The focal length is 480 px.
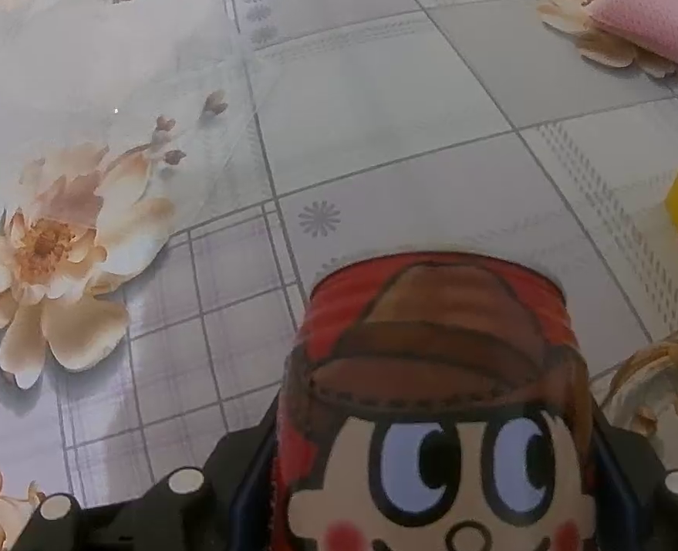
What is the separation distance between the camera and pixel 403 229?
0.507 ft

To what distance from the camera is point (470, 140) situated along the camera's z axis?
0.170 meters

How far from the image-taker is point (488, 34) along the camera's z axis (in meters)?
0.204

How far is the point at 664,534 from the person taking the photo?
0.056m

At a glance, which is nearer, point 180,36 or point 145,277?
point 145,277

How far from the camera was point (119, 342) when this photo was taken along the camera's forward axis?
14.8 centimetres

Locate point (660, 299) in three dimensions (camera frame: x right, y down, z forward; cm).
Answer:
(10.5, 0.8, 13.0)

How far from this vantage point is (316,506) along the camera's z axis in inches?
2.54

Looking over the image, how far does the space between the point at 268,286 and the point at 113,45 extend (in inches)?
8.18

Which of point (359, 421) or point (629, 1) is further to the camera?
point (629, 1)

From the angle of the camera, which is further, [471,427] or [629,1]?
[629,1]

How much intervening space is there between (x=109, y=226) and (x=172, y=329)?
5.8cm

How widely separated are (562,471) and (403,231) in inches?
4.03

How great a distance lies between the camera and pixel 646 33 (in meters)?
0.174

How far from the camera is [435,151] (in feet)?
0.556

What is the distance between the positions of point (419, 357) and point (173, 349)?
0.327ft

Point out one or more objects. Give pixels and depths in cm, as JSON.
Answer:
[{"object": "red cartoon can", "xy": [435, 488], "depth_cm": 6.0}, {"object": "floral table", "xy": [349, 63], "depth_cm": 20.1}]

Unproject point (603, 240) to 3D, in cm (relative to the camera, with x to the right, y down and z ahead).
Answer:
(9.0, -1.2, 14.3)
